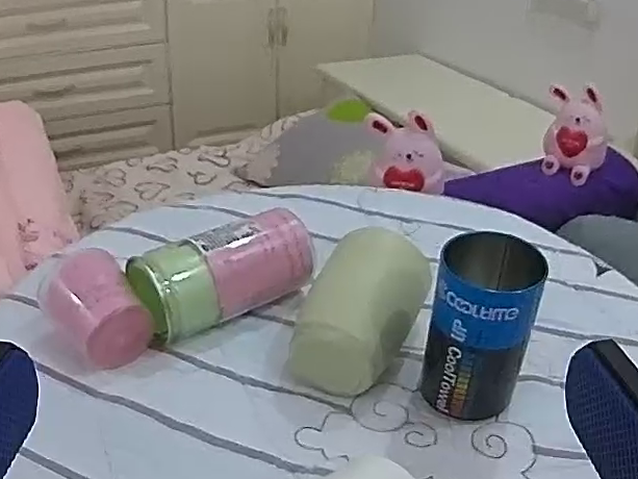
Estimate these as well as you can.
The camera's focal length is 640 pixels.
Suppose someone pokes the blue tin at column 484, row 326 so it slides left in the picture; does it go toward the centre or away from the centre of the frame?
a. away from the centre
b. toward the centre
b.
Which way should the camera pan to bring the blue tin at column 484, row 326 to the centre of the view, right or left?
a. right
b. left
a.
